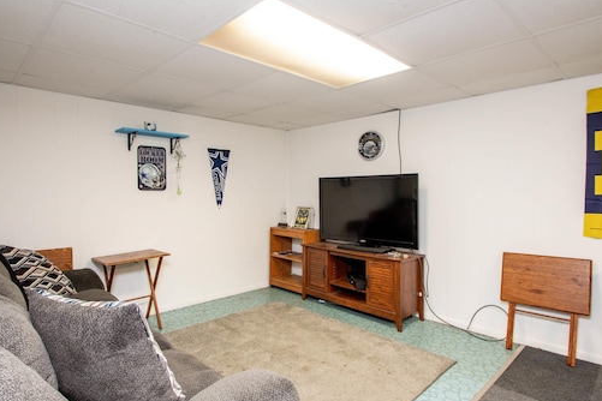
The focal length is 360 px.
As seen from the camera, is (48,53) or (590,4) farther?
(48,53)

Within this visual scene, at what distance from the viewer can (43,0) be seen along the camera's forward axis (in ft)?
5.60

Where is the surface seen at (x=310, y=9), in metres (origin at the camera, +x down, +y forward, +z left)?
(-0.99, 1.83, -0.05)

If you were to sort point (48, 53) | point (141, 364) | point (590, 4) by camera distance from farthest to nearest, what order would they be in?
point (48, 53), point (590, 4), point (141, 364)

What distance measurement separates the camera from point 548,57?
8.15 ft

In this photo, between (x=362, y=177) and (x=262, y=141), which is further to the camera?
(x=262, y=141)

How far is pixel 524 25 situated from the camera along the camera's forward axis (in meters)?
2.04

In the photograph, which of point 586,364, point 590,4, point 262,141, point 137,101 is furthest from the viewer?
point 262,141

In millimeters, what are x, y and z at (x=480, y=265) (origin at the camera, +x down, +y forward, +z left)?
(624, 3480, -1706)

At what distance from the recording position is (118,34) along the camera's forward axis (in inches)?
81.7

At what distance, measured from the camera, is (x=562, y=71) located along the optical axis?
277 centimetres

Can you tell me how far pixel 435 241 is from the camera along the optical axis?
377 centimetres

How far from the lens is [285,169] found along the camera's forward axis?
5.27 m

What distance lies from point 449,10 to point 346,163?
2739 mm

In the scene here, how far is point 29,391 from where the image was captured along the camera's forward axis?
74 centimetres

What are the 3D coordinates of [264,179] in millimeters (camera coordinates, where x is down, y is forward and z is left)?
(-296, 5000, 510)

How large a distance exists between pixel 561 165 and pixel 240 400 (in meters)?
3.13

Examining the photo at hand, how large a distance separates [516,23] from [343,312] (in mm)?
3034

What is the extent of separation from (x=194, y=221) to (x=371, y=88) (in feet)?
8.23

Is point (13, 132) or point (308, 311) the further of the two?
point (308, 311)

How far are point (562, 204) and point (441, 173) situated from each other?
1.05 meters

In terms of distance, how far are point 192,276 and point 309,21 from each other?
3.16 meters

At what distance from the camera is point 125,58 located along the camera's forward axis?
243 cm
